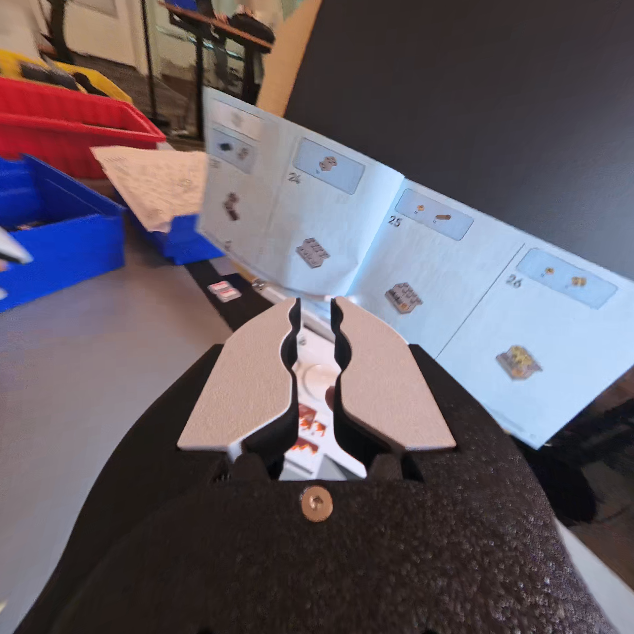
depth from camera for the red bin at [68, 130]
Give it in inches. I'd estimate 19.3 in.
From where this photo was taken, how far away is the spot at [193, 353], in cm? About 36.6 cm.
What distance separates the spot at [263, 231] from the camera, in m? The spot at [263, 231] sits about 0.246 m away.
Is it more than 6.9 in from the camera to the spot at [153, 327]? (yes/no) yes
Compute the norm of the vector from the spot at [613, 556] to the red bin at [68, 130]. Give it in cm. Roughly 218.9 cm in a straight line.
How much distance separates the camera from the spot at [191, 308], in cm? 42.4 cm from the camera.
